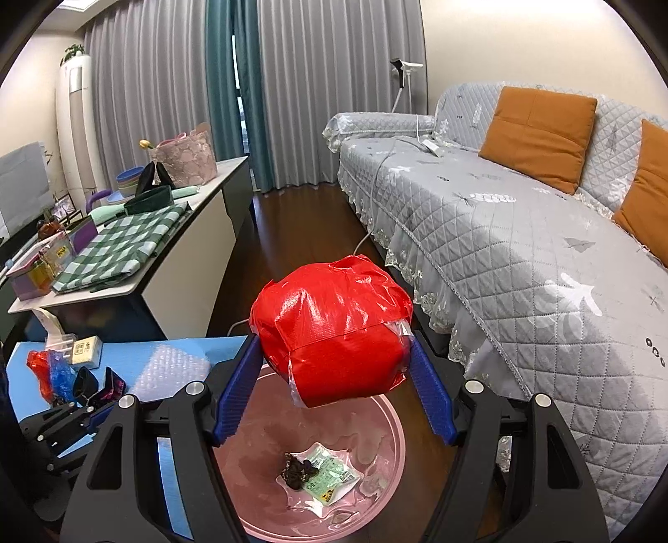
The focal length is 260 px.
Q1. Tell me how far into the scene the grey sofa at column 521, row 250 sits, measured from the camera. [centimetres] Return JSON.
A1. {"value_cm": 28.3}

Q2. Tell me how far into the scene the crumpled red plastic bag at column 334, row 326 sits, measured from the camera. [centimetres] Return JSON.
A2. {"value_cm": 10.1}

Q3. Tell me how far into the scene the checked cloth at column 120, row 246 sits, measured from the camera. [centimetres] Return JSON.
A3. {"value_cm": 36.0}

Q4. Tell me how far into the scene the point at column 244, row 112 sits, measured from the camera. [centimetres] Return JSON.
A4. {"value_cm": 161.5}

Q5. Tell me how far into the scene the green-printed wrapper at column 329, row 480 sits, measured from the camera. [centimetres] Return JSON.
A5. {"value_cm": 38.1}

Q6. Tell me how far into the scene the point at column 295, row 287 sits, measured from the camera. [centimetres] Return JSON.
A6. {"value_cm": 11.6}

